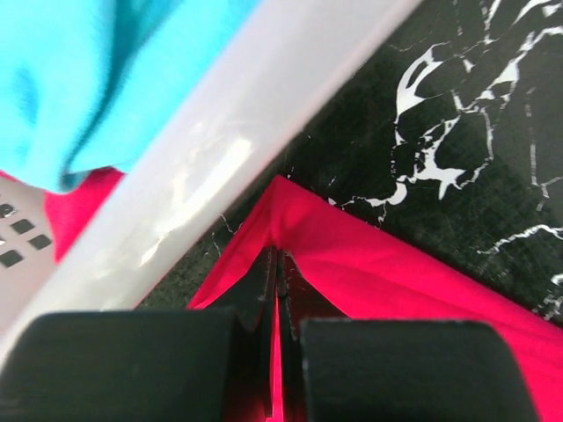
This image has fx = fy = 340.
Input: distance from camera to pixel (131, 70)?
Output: The depth is 8.1 centimeters.
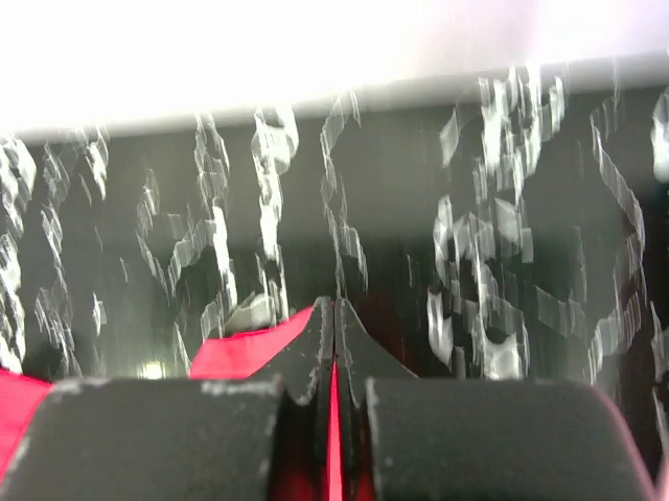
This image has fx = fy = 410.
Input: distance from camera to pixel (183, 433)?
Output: The depth is 3.2 centimeters.
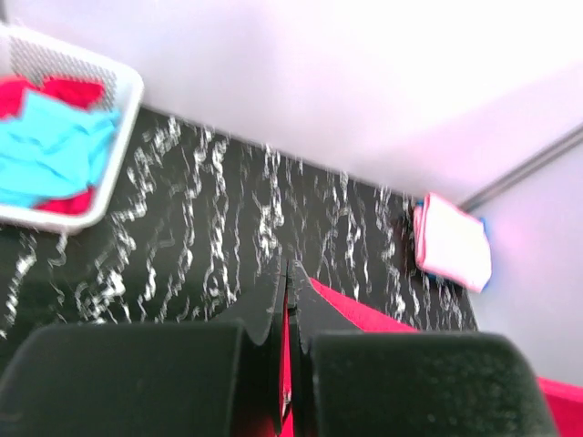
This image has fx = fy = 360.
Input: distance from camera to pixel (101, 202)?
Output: The depth is 50.6 centimeters.
